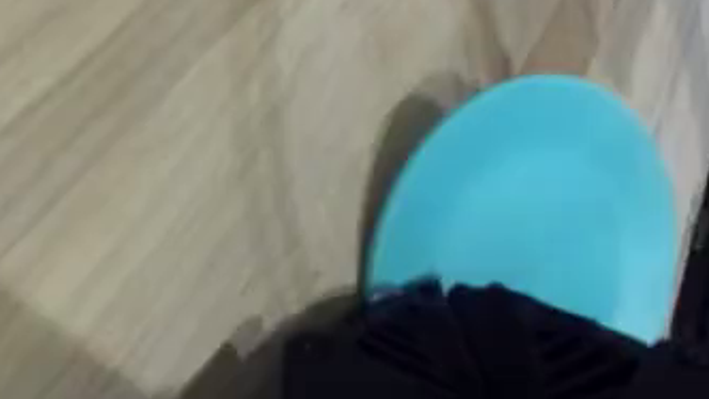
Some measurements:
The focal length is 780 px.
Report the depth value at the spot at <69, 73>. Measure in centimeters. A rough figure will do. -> 12
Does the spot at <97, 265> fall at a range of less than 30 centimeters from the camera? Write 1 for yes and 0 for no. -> 1
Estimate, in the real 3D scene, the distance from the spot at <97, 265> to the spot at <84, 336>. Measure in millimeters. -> 12
